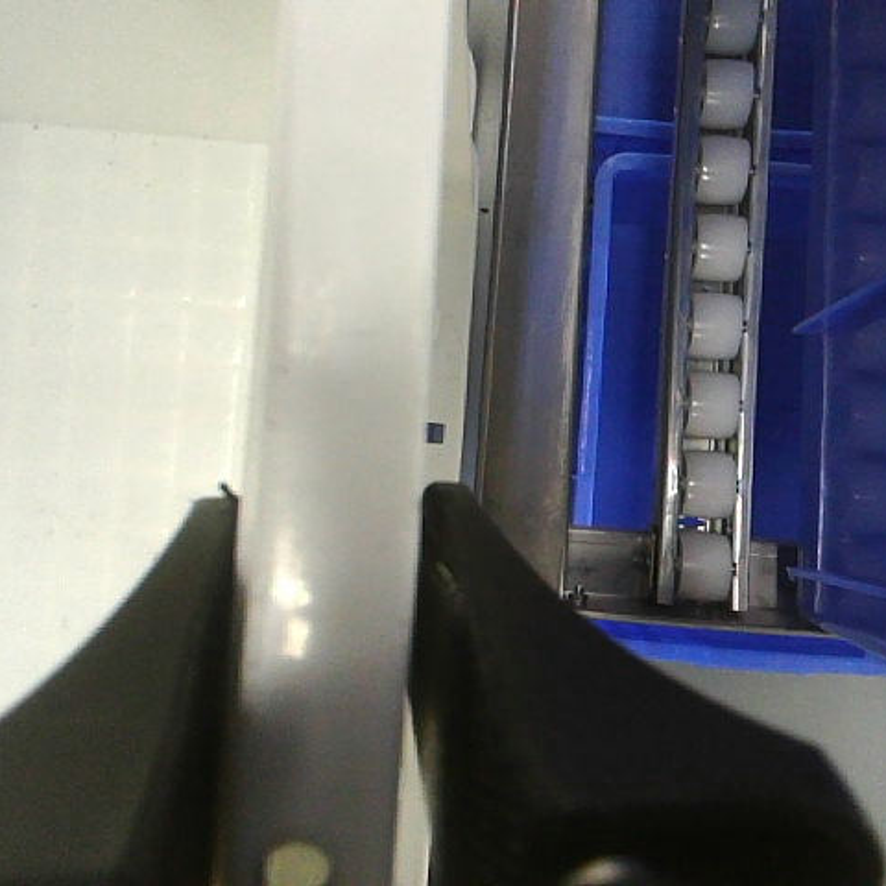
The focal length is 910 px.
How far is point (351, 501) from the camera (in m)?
0.095
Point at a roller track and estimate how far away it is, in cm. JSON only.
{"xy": [715, 333], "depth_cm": 40.2}
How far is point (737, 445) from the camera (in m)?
0.401
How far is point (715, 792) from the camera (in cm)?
5.7
